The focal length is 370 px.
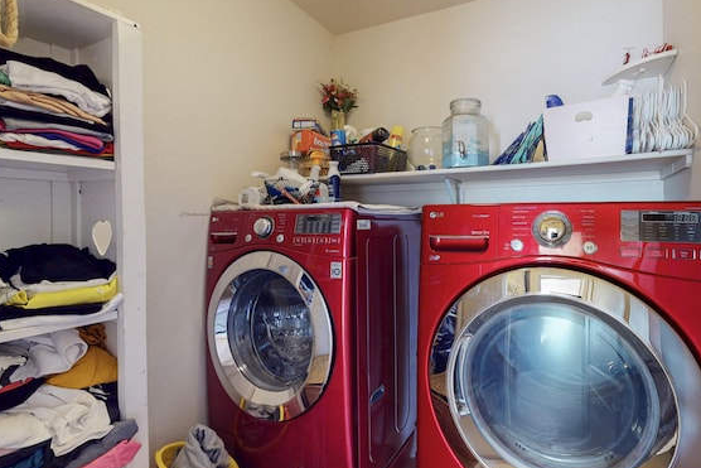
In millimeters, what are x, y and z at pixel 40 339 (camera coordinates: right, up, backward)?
(-751, -256, -908)

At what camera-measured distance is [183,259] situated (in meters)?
1.45

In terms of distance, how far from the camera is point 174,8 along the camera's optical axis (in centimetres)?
140

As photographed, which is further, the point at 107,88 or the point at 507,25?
the point at 507,25

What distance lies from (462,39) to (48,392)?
7.19 ft

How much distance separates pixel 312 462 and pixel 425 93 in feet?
5.90

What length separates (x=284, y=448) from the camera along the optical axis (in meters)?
1.31

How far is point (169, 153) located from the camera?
4.59ft

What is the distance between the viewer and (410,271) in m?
1.67

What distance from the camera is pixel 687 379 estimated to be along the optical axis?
853mm

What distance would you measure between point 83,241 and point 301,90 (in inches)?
55.1

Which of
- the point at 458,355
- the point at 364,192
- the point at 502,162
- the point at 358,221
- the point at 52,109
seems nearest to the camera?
the point at 52,109

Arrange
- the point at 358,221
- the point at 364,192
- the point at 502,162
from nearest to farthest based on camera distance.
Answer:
the point at 358,221 → the point at 502,162 → the point at 364,192

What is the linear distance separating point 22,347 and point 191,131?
90 cm

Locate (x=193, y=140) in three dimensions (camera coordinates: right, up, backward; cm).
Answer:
(-63, 38, -149)

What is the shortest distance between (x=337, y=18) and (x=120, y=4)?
1230 millimetres

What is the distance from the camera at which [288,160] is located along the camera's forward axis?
1936 millimetres

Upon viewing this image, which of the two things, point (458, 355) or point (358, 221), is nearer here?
point (458, 355)

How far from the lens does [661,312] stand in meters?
0.89

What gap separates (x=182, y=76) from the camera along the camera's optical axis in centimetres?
144

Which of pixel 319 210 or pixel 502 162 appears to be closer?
pixel 319 210

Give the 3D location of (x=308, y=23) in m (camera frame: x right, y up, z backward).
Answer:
(-0.24, 1.21, -2.09)

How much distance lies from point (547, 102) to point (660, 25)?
61 cm
